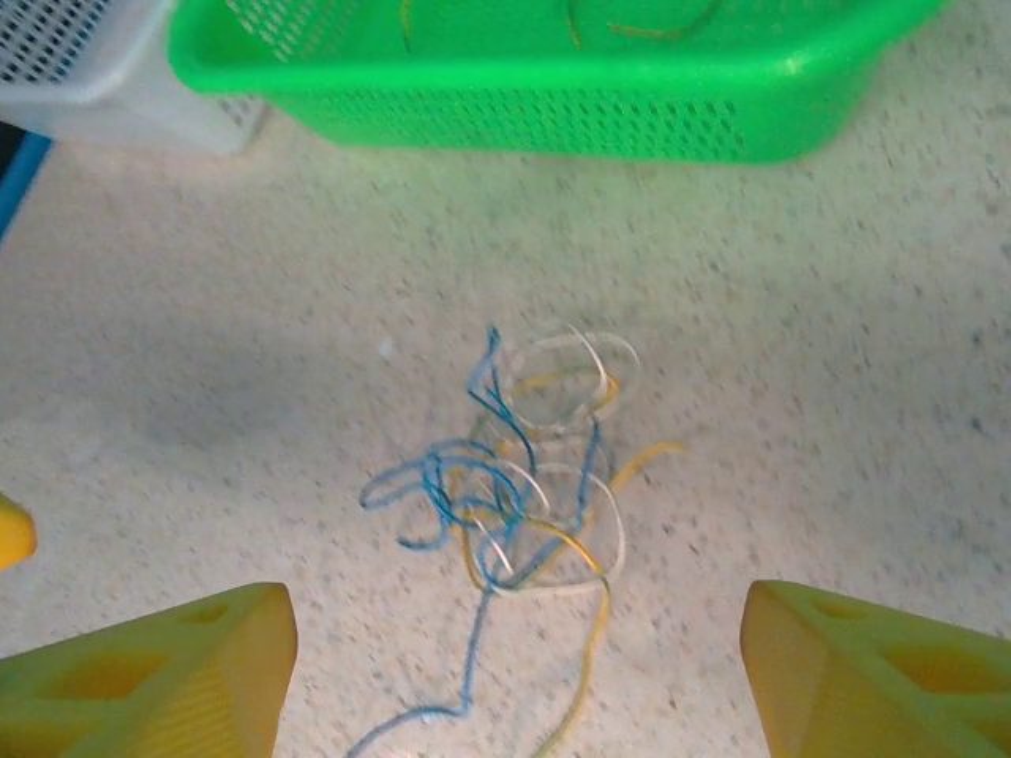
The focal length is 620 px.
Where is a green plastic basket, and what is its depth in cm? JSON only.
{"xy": [683, 79], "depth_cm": 18.9}
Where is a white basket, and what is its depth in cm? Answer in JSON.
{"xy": [57, 87], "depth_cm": 34.9}
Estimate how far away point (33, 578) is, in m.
0.377
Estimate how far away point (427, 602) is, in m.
0.268
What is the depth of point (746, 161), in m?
0.265
